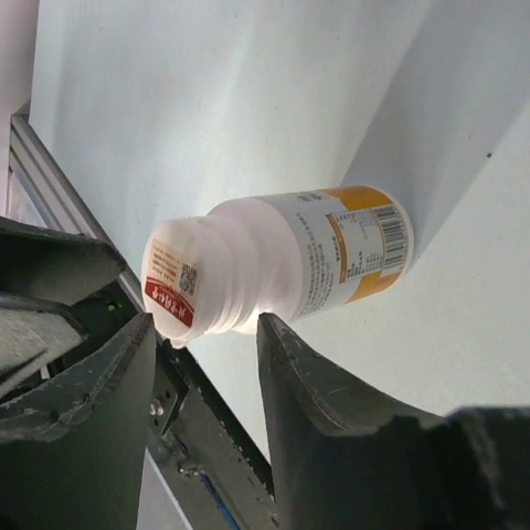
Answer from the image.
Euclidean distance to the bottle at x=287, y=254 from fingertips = 0.034 metres.
